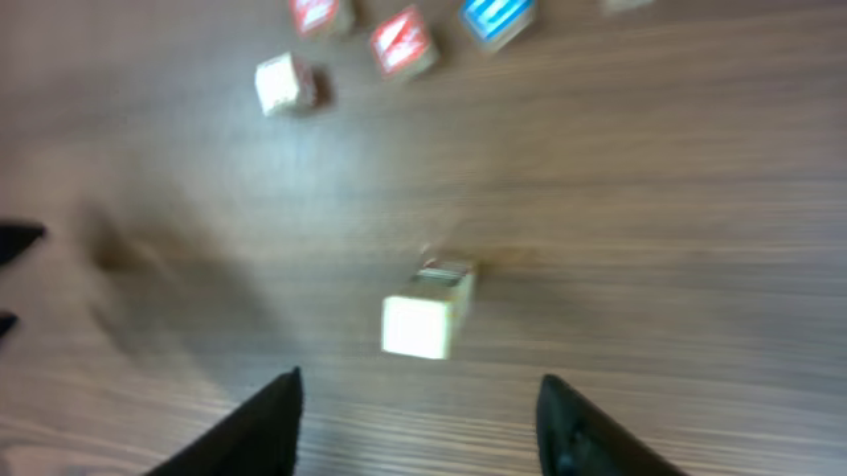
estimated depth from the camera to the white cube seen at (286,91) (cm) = 31.6
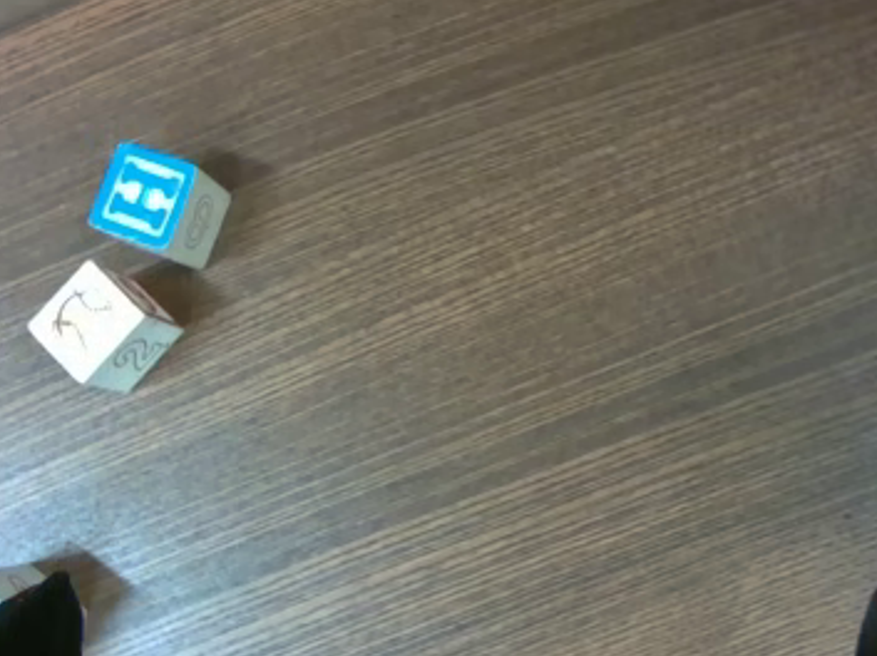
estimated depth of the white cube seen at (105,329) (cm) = 25.9
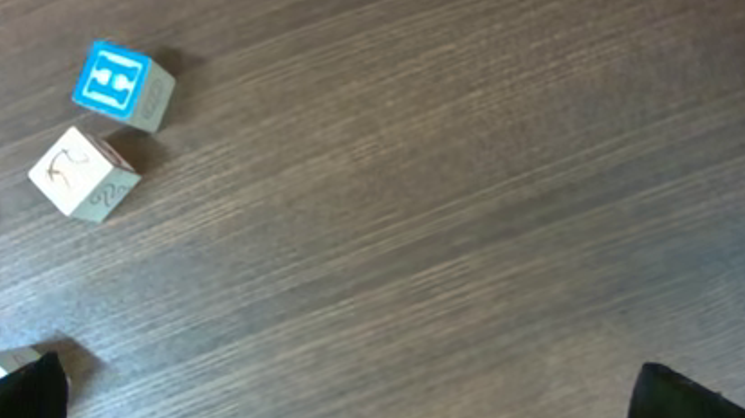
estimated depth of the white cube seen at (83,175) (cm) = 25.9
